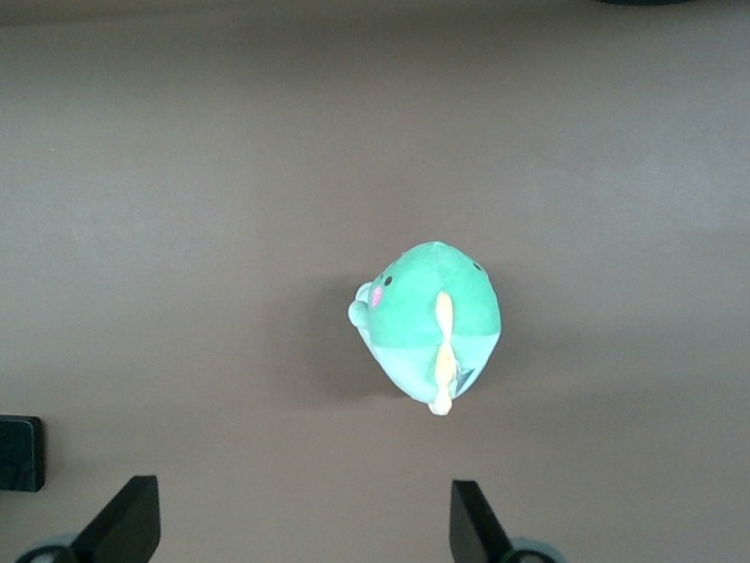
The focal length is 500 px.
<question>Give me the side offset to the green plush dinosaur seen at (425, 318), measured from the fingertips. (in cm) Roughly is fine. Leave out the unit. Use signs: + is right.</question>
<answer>7</answer>
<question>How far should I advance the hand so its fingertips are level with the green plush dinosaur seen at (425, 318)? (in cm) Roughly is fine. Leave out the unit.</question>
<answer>20</answer>
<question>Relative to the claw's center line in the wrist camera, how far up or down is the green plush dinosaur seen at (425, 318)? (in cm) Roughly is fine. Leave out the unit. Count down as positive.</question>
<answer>-3</answer>
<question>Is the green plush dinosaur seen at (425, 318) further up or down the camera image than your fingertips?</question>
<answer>up</answer>
